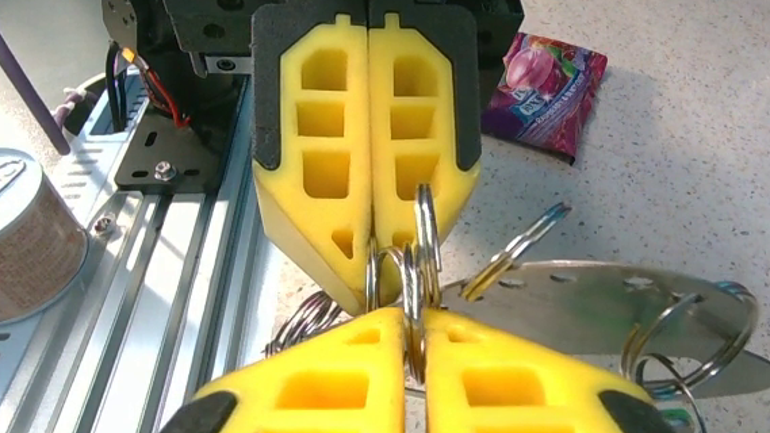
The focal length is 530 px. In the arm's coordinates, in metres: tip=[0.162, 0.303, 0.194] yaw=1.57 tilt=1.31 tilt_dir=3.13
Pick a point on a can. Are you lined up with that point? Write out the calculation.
Can: pixel (30, 245)
Where the gripper would land if lowered straight down: below the picture
Error right in the picture ≈ -0.190 m
Error up in the picture ≈ 0.120 m
Picture right, in the arm's axes = (cos(yaw), sin(yaw)) = (cos(1.57), sin(1.57)) = (0.001, 1.000)
Picture up, in the arm's axes = (-sin(yaw), cos(yaw)) = (-1.000, 0.001)
Move = error right · picture right + error up · picture up = -0.190 · (0.001, 1.000) + 0.120 · (-1.000, 0.001) = (-0.120, -0.190) m
Target = tip + move = (0.162, 0.303) + (-0.120, -0.190) = (0.042, 0.113) m
Distance to move = √((-0.120)² + (-0.190)²) = 0.225 m
Lined up (within 0.02 m)? 0.225 ≥ 0.02, so no
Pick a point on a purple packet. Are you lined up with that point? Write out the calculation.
Purple packet: pixel (541, 103)
Where the gripper would land if lowered straight down: below the picture
Error right in the picture ≈ 0.105 m
Error up in the picture ≈ 0.269 m
Picture right, in the arm's axes = (cos(yaw), sin(yaw)) = (cos(1.57), sin(1.57)) = (0.001, 1.000)
Picture up, in the arm's axes = (-sin(yaw), cos(yaw)) = (-1.000, 0.001)
Move = error right · picture right + error up · picture up = 0.105 · (0.001, 1.000) + 0.269 · (-1.000, 0.001) = (-0.269, 0.105) m
Target = tip + move = (0.162, 0.303) + (-0.269, 0.105) = (-0.107, 0.408) m
Distance to move = √((-0.269)² + 0.105²) = 0.289 m
Lined up (within 0.02 m)? 0.289 ≥ 0.02, so no
